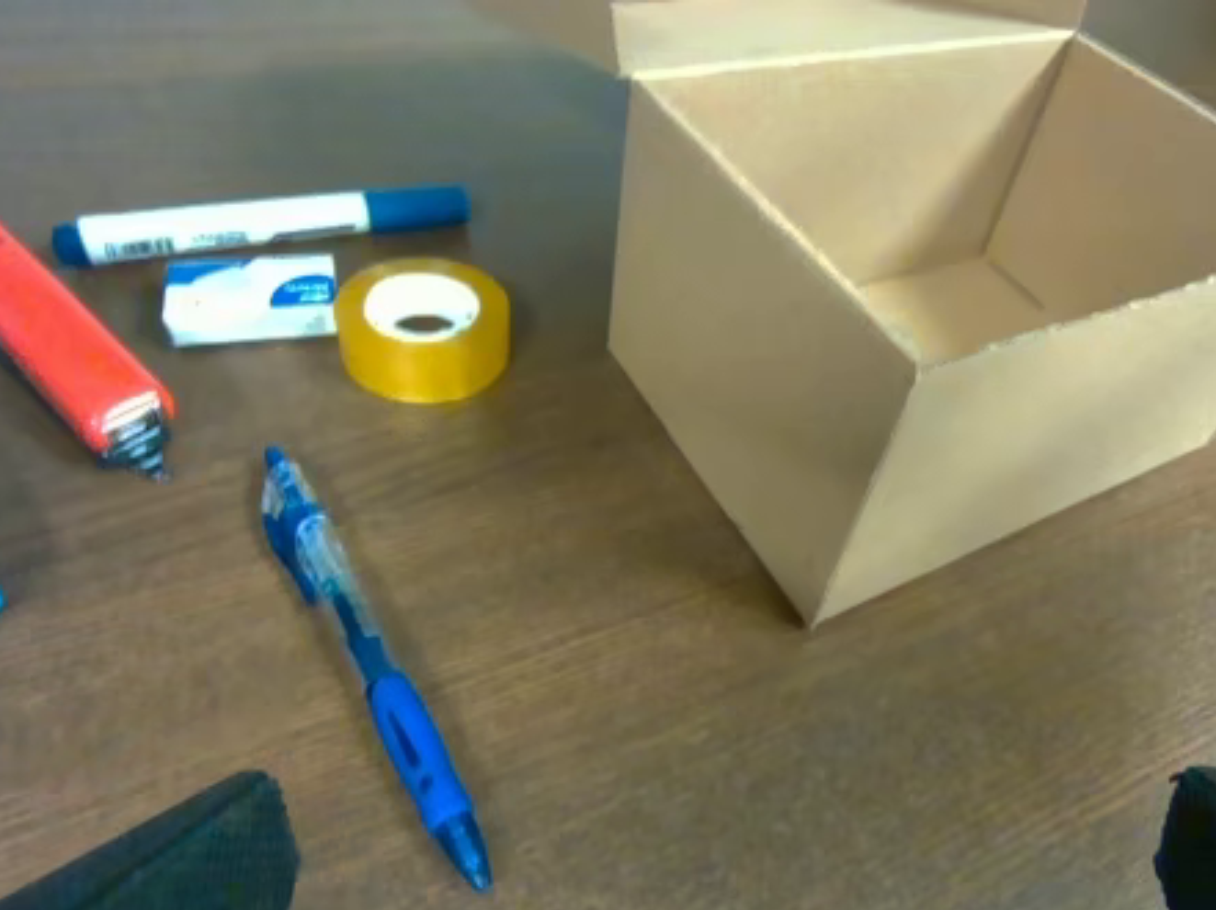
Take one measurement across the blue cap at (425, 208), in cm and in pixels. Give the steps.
Physical span ≈ 3.6 cm
Edges: (371, 212), (468, 205)
Span in the image = √((468 - 371)² + (212 - 205)²) = 97 px
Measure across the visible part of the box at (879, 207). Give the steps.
Physical span ≈ 21.6 cm
Edges: (612, 330), (1156, 80)
Span in the image = √((1156 - 612)² + (330 - 80)²) = 599 px
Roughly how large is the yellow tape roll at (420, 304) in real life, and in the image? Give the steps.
Physical span ≈ 5.3 cm
Edges: (340, 330), (508, 330)
Span in the image = 508 - 340 = 168 px
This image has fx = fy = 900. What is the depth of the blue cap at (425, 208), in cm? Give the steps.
Depth = focal length · physical span / span in the image = 900 · 3.6 / 97 = 33.4 cm
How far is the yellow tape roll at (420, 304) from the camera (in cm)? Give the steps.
Depth = focal length · physical span / span in the image = 900 · 5.3 / 168 = 28.4 cm
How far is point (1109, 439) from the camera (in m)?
0.284
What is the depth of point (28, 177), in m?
0.334
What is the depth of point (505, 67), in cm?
44.9
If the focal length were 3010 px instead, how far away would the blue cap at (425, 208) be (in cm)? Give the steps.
Depth = focal length · physical span / span in the image = 3010 · 3.6 / 97 = 111.7 cm
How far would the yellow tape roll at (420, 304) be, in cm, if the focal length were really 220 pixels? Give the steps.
Depth = focal length · physical span / span in the image = 220 · 5.3 / 168 = 6.9 cm
